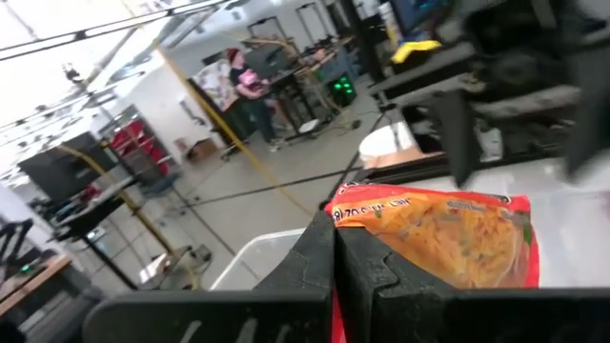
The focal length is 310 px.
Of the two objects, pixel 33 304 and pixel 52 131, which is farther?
pixel 52 131

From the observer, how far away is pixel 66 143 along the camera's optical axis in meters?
2.319

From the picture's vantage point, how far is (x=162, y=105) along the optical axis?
5.249 meters

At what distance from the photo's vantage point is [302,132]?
443.4 cm

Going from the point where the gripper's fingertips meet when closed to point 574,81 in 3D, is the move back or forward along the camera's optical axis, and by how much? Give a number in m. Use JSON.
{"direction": "forward", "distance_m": 0.076}

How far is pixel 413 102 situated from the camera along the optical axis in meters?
0.262

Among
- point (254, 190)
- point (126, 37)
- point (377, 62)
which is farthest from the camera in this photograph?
point (126, 37)

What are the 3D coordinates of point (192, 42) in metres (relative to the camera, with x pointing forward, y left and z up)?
(5.234, 1.967, 2.255)

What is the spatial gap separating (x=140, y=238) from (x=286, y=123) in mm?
2551

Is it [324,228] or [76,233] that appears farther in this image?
[76,233]

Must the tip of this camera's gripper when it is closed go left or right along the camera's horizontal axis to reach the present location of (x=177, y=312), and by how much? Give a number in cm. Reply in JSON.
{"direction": "left", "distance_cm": 2.5}

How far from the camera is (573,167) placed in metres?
0.167

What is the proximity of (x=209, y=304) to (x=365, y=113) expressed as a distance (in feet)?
13.919

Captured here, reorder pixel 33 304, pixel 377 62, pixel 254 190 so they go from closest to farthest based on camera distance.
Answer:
pixel 377 62, pixel 33 304, pixel 254 190

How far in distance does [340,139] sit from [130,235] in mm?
2685

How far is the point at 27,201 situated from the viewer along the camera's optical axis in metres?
3.629

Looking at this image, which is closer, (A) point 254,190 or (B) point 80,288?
(B) point 80,288

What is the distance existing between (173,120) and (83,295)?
155.66 inches

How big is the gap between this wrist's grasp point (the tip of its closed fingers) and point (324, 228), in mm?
23

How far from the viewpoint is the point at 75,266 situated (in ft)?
6.897

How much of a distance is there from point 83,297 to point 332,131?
3.179 metres

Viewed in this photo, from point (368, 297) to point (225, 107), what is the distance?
5.815 m

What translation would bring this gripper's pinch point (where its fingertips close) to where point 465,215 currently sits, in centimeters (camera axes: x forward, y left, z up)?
(1.4, -5.3, 0.3)

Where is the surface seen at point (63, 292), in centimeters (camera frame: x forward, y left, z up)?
(207.0, 165.4, -79.6)

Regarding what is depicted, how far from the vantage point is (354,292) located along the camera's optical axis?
0.073 metres

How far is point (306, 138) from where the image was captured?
4.515 m

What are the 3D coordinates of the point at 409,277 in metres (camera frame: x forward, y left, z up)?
(0.061, -0.020, -0.020)
